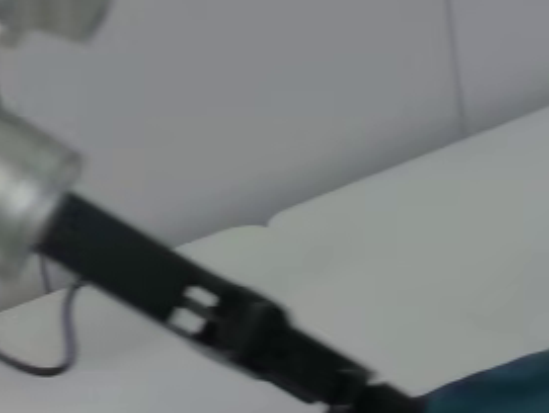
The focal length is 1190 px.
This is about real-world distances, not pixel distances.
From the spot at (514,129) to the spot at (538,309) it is 345 millimeters.
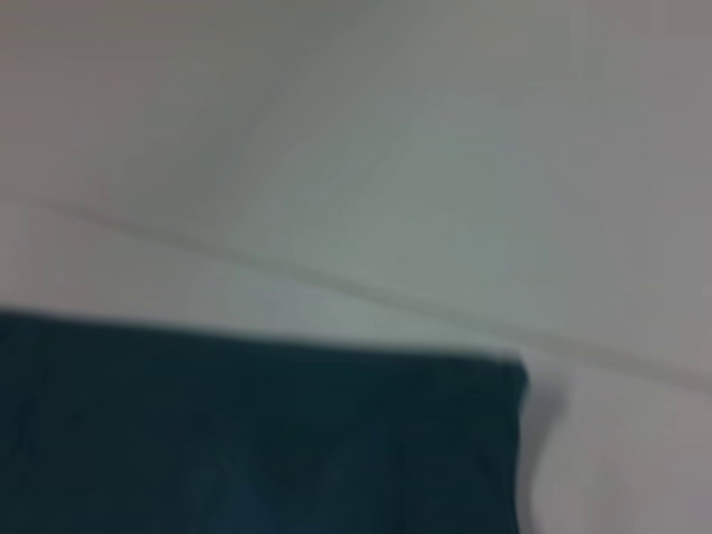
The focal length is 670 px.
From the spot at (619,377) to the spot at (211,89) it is 337 millimeters.
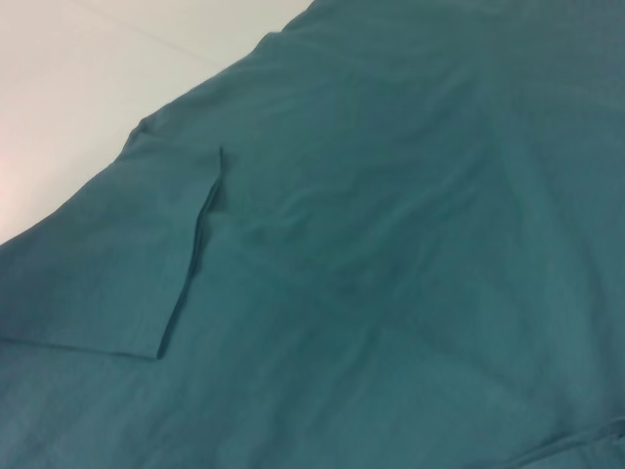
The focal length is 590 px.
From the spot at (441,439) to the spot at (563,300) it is 116 millimeters.
